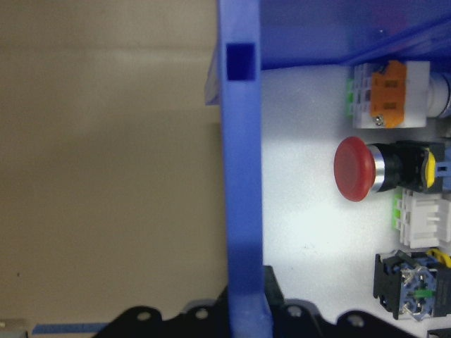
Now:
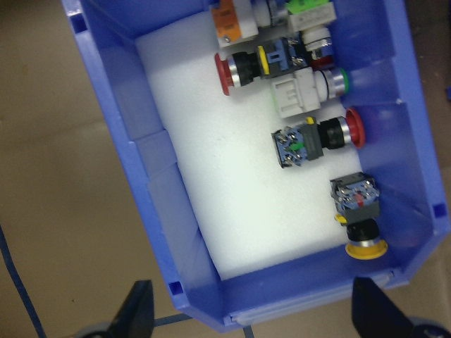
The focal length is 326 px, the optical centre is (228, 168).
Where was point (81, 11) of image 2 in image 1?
moved
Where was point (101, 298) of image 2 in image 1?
[57, 280]
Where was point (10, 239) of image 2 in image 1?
out of view
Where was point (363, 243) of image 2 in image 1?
hidden
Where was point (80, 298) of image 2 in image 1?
[30, 274]
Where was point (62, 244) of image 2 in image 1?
[27, 199]
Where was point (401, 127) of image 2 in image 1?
out of view
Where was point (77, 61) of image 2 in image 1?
out of view
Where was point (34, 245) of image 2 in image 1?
out of view
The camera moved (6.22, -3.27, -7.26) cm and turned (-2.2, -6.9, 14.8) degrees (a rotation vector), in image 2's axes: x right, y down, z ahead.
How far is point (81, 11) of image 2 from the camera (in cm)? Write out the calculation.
Same point in image 1: it moved, so can't triangulate
Estimated depth ~ 19.8 cm
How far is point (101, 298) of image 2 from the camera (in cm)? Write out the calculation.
Same point in image 1: (57, 280)
Lens distortion: small
Corrected for the turn = (57, 280) rotated by (2.2, 6.9, -14.8) degrees = (136, 294)
Disparity in x = 136 - 101 = 35 px
Pixels from centre = 136 - 228 = -92 px
Depth = (focal length * move right - pixels from centre * move ahead) / disparity = (326 * 6.22 - (-92) * (-7.26)) / 35 = (2027.72 - 667.92) / 35 = 1359.8 / 35 = 38.9 cm
